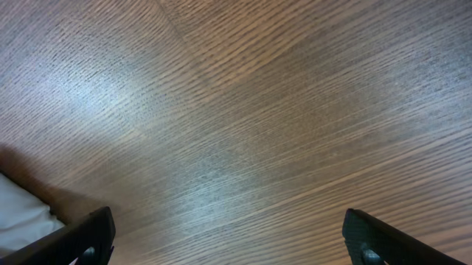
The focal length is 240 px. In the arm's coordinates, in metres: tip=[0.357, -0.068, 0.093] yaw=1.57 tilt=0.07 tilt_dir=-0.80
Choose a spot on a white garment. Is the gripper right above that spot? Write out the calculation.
White garment: at (28, 223)
Spot straight below the gripper: (241, 115)
Gap right in the picture ≈ -0.221 m
Gap up in the picture ≈ -0.125 m
Picture right, in the arm's axes = (cos(yaw), sin(yaw)) = (cos(1.57), sin(1.57)) = (0.001, 1.000)
Picture up, in the arm's axes = (-sin(yaw), cos(yaw)) = (-1.000, 0.001)
Move = gap right × picture right + gap up × picture up = -0.221 × (0.001, 1.000) + (-0.125) × (-1.000, 0.001) = (0.125, -0.221) m
Goal = tip + move = (0.357, -0.068) + (0.125, -0.221) = (0.482, -0.289) m
Distance to move = √(0.125² + (-0.221)²) = 0.254 m
Lined up (within 0.02 m)? 0.254 ≥ 0.02, so no
